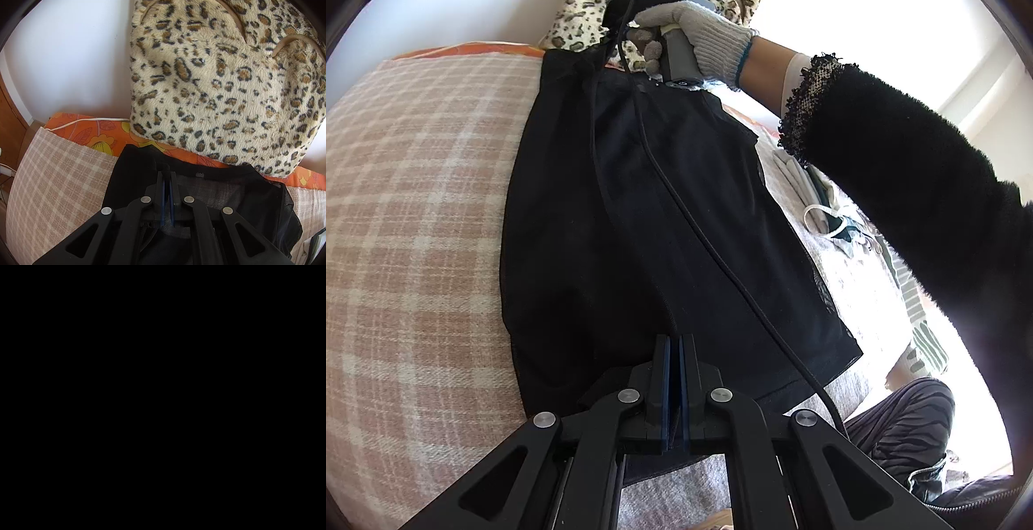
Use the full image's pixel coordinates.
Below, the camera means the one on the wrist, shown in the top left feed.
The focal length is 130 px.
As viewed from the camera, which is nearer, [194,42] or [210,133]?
[194,42]

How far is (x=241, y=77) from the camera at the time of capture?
0.426 feet

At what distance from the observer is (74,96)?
358mm

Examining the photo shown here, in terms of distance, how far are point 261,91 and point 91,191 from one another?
29.5cm

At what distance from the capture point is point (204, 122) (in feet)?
0.588

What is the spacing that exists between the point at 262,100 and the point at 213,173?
0.137 metres

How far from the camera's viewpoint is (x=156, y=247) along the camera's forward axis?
0.109 metres

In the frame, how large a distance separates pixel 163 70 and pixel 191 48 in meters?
0.050

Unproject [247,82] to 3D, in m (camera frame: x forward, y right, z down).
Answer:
(0.129, 0.111, -0.068)

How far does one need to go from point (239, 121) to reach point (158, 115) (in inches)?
4.92

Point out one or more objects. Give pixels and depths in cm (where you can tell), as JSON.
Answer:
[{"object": "plaid blanket", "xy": [51, 173]}, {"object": "leopard-print cushion", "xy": [224, 81], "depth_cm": 14.1}, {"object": "orange floral sheet", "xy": [98, 132], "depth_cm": 24.9}]

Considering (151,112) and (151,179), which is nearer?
(151,179)

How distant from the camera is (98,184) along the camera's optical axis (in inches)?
6.85

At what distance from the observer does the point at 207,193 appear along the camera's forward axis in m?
0.158

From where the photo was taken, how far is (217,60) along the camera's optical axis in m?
0.130

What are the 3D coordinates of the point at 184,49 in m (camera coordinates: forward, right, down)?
(0.135, 0.027, -0.107)

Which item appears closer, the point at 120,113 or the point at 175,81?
the point at 175,81

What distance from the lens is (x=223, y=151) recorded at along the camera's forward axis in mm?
182
